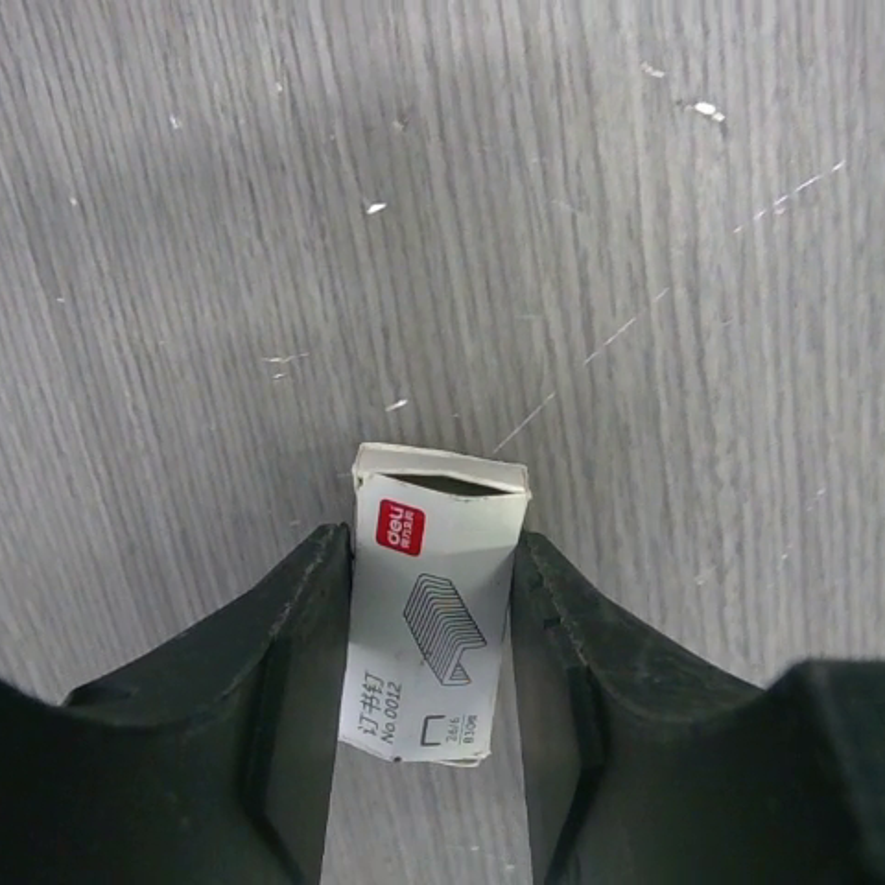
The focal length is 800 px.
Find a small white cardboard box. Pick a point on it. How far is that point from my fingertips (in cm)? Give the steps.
Where the fingertips would meet: at (427, 543), depth ~ 14.9 cm
Small white cardboard box: at (437, 498), depth ~ 13.0 cm
Forward = object depth - fingertip depth = 13.0 - 14.9 = -1.9 cm
Right of the fingertips ~ 0.2 cm
Down from the fingertips ~ -1.0 cm
Total distance = sqrt(forward**2 + right**2 + down**2) = sqrt((-1.9)**2 + 0.2**2 + (-1.0)**2) = 2.2 cm
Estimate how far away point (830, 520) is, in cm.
14.6
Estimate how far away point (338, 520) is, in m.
0.153
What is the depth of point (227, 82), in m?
0.131
